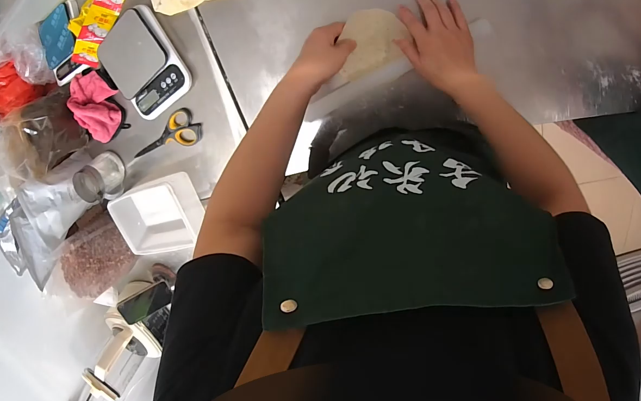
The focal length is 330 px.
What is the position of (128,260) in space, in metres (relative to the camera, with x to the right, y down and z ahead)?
(-0.478, 0.143, 0.722)

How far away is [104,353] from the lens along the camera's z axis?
0.660m

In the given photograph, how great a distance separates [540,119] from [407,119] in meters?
0.230

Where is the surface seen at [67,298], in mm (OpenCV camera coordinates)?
(-655, 245, 652)

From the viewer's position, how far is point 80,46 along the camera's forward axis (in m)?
0.473

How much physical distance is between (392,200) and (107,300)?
838 mm

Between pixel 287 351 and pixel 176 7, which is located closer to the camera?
pixel 287 351

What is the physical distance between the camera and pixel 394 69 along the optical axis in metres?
0.470

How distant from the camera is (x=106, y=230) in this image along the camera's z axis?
671 millimetres

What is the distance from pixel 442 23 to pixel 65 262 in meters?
0.907

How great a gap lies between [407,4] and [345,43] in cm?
11.8

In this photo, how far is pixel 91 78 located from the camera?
0.544 meters

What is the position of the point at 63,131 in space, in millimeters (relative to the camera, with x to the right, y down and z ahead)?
(-566, -164, 567)

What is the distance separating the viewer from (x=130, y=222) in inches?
27.69

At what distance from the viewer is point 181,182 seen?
0.617m

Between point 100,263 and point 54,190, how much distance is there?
201 millimetres

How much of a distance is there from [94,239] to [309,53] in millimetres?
614

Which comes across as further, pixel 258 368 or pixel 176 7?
pixel 176 7

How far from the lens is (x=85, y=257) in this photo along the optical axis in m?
0.594

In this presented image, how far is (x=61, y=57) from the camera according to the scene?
1.669 ft
